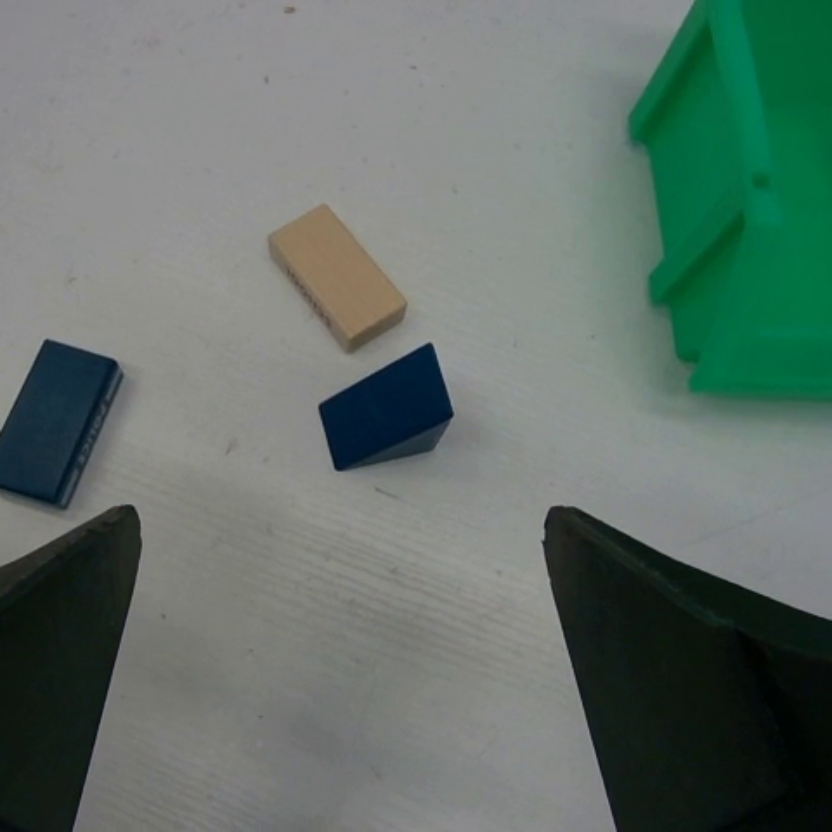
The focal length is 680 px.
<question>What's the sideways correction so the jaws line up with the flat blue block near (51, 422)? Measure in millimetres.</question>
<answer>109 millimetres to the left, roughly.</answer>
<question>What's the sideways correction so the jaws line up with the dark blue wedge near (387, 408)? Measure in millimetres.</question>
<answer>13 millimetres to the right, roughly.</answer>
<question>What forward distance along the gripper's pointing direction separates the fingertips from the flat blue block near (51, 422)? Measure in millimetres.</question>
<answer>78 millimetres along the approach axis.</answer>
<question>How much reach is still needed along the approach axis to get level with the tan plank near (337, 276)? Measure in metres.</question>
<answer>I'd say 0.140 metres.</answer>
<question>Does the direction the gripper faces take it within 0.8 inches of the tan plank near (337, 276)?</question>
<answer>No</answer>
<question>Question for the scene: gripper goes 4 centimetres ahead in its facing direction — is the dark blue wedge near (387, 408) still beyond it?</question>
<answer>Yes</answer>
